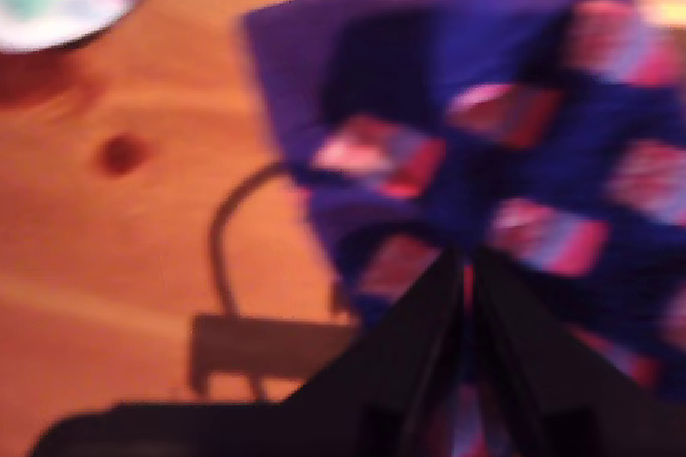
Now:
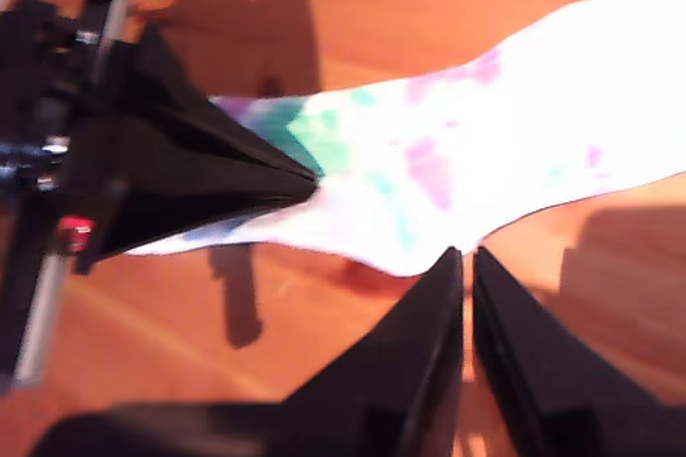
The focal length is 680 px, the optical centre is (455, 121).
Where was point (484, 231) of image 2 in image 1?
out of view
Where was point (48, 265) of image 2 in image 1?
out of view
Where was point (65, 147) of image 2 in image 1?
out of view
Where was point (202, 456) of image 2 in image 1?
on the gripper
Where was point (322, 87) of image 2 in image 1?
out of view
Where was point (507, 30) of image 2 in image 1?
out of view
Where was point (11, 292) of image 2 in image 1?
moved
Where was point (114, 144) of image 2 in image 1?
out of view
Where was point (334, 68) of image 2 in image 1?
out of view
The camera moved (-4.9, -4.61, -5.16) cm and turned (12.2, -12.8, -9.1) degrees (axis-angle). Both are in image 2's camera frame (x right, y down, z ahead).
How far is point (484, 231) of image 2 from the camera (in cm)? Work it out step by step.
Match in image 1: out of view, so can't triangulate
Depth by eye ≈ 25.0 cm
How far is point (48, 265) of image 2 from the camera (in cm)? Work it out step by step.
Match in image 1: out of view, so can't triangulate
Depth by eye ≈ 21.0 cm
